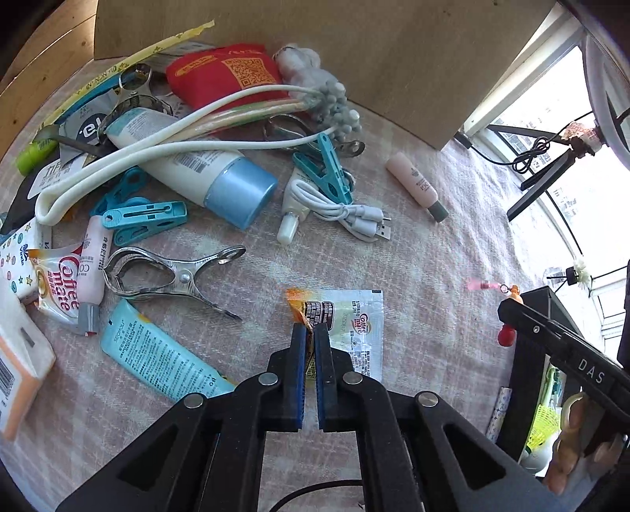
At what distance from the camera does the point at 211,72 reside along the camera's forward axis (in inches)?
5.63

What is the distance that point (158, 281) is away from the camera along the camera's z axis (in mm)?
134

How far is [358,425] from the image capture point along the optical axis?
0.062m

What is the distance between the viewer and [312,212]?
0.178 metres

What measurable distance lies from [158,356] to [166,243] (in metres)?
0.074

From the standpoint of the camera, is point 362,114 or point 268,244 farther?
point 362,114

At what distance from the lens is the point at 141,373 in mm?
112

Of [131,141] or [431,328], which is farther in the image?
[431,328]

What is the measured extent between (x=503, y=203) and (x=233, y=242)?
388 millimetres

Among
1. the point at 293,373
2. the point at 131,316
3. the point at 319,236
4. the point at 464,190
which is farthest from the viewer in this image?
the point at 464,190

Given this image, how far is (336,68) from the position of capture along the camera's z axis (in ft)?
0.675

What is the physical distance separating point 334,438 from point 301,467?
32 millimetres

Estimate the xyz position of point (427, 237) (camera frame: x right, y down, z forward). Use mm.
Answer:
(108, -27, 207)

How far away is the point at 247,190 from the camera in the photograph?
0.139 meters

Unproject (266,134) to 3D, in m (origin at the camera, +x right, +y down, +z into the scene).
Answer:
(-0.039, -0.114, 0.186)

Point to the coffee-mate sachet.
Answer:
[356,335]

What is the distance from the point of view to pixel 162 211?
0.137 m

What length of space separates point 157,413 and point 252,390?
10.2 cm
